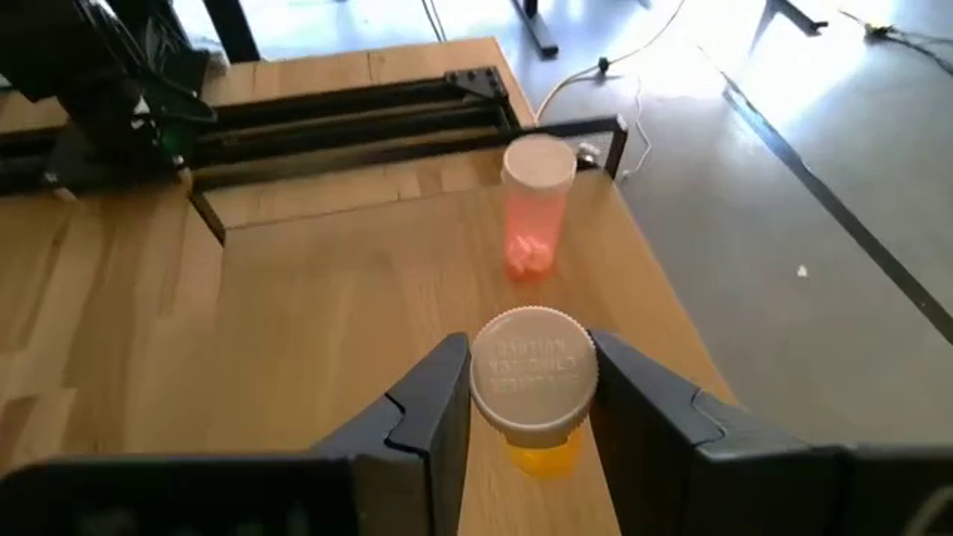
[INFO] required jaw opening for the pink bottle at [538, 173]: 0.9 in
